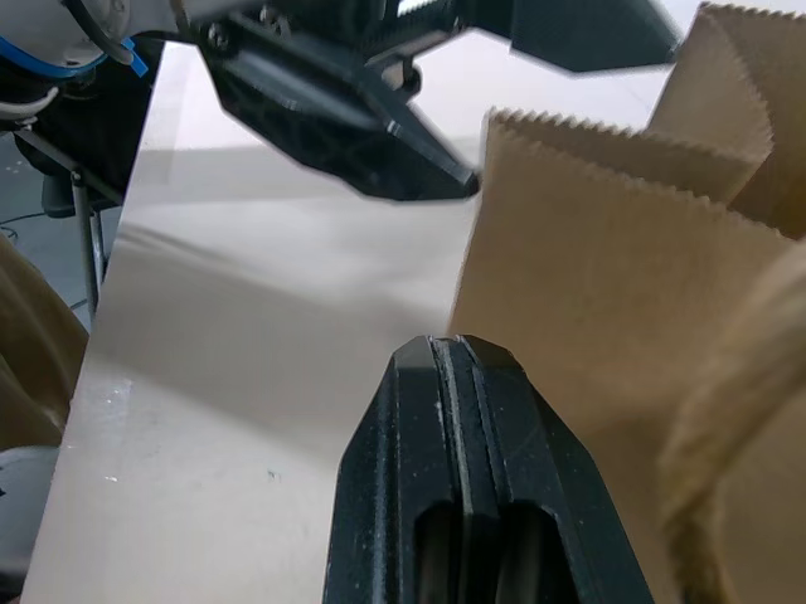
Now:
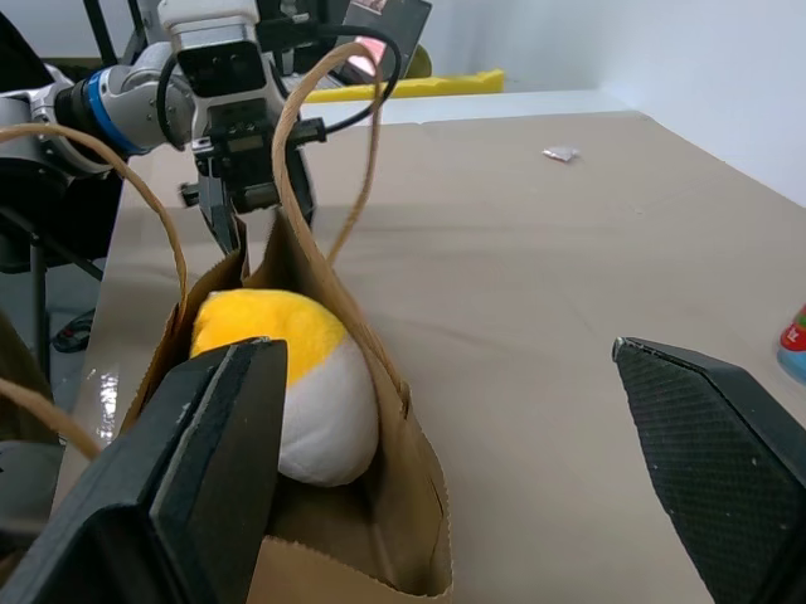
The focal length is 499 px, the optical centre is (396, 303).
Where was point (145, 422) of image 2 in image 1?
on the gripper
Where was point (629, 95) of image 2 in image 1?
out of view
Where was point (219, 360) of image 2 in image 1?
on the gripper
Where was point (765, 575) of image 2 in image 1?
on the gripper
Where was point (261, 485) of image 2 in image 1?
on the gripper
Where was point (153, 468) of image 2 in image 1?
on the gripper
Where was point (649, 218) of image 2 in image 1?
out of view
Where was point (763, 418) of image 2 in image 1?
on the gripper
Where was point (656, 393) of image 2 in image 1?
on the gripper
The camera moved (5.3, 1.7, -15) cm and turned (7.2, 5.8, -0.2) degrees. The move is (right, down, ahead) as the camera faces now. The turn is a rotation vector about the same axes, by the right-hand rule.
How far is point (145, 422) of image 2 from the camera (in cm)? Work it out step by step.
Same point in image 1: it moves with the camera, so can't triangulate
Estimated depth ≈ 6.5 cm
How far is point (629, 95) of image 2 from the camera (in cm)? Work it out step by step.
Same point in image 1: out of view, so can't triangulate
Estimated depth ≈ 81.5 cm
